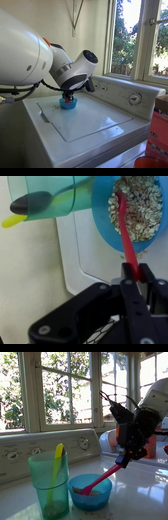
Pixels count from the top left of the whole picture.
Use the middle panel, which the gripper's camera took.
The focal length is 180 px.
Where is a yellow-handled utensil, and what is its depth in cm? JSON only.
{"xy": [13, 221], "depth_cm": 21.7}
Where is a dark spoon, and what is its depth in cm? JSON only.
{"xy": [19, 205], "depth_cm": 20.2}
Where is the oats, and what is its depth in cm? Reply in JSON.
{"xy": [144, 213], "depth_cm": 23.7}
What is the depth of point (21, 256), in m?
0.501
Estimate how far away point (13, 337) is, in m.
0.532
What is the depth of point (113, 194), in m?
0.262
